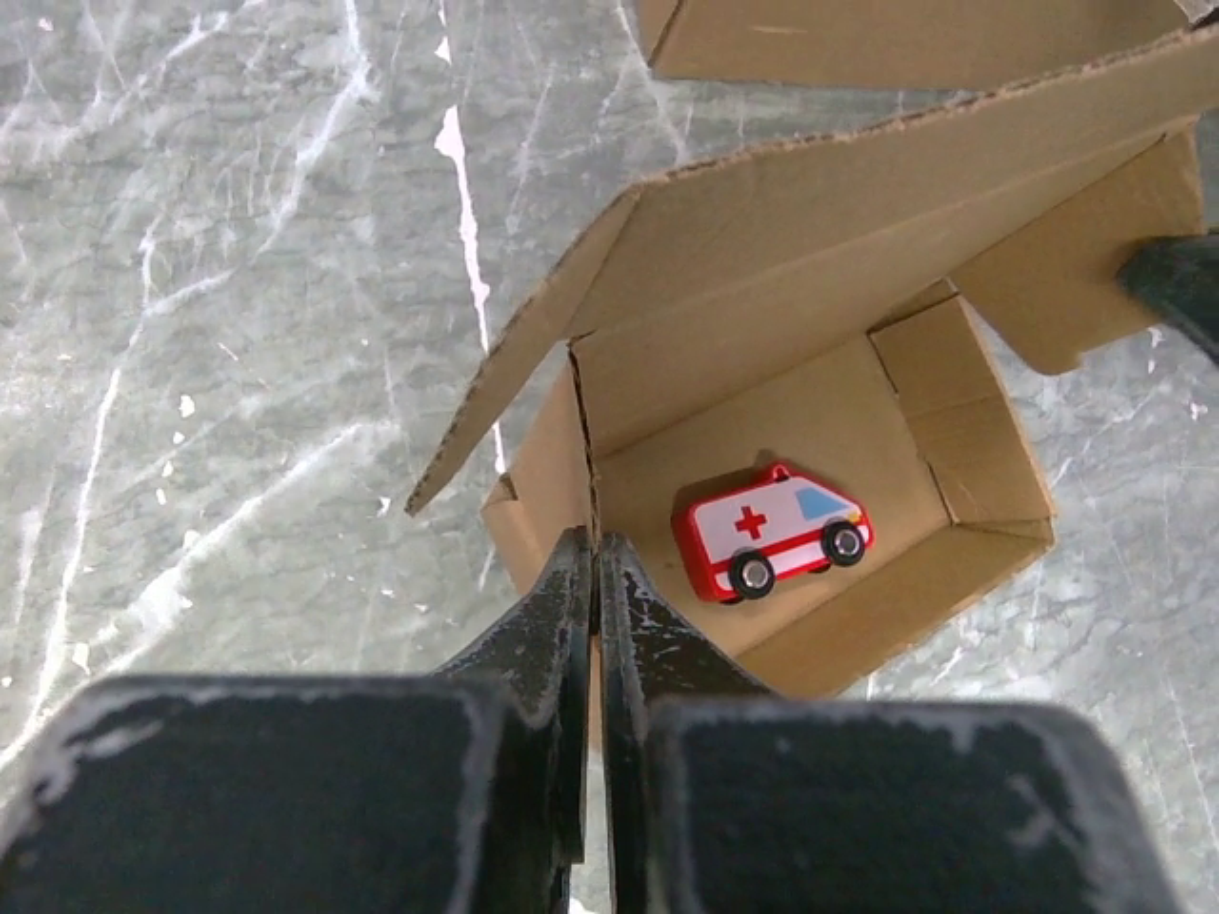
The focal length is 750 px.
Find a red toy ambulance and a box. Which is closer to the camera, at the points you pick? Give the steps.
Red toy ambulance: at (759, 534), depth: about 26.2 cm
Box: at (869, 389), depth: about 30.2 cm
Comparison: 26.2 < 30.2
Closer to the camera: red toy ambulance
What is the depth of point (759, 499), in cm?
26.5
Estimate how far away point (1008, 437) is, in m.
0.270
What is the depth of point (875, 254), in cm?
16.1
